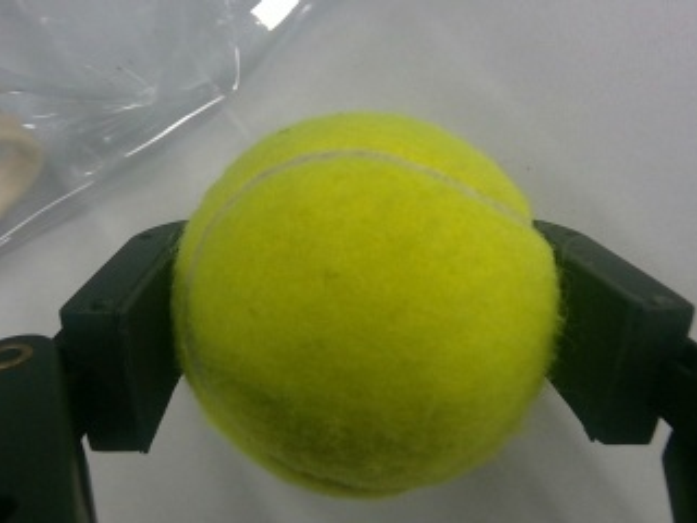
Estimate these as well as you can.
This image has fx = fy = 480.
Operator: Guess how far the surface at <591, 153> is from the lens.
Robot: Approximately 12.9 centimetres
Operator: please estimate depth for the yellow tennis ball at pixel <364, 297>
Robot: Approximately 6.9 centimetres
Operator: The surface at <547, 31> to the yellow tennis ball at pixel <364, 297>, how far?
Robot: Approximately 11.1 centimetres
Operator: Report the depth value at the surface at <175, 478>.
Robot: Approximately 12.3 centimetres
Operator: which one is more distant the surface at <236, 378> or the surface at <576, 64>
Robot: The surface at <576, 64>
